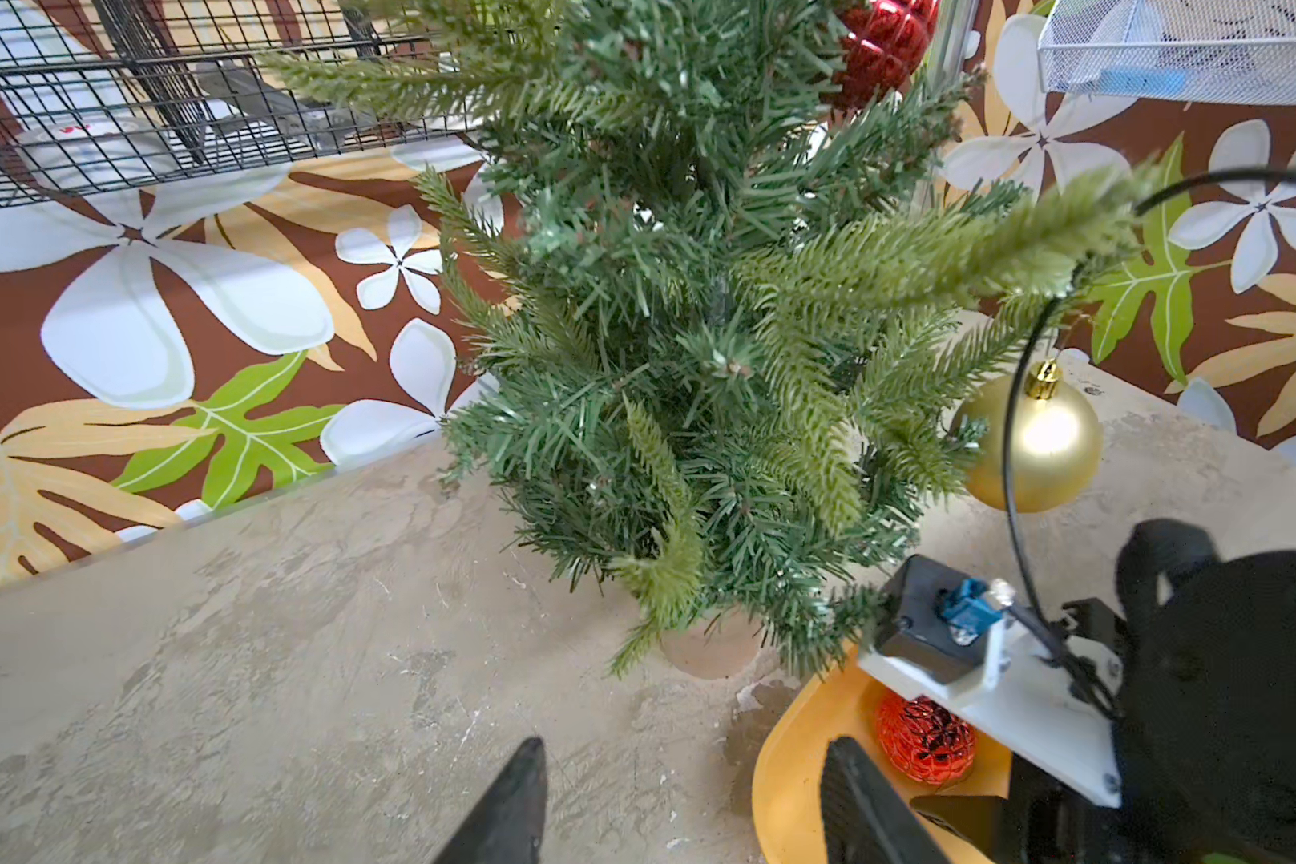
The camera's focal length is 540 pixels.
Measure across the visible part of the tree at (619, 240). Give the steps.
Actual size ≈ 23.0 cm
Edge pixels: (363, 61), (961, 480)
Size in pixels = √((961 − 363)² + (480 − 61)²) = 730 px
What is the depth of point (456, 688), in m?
0.373
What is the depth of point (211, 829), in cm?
31.4
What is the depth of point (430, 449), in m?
0.555
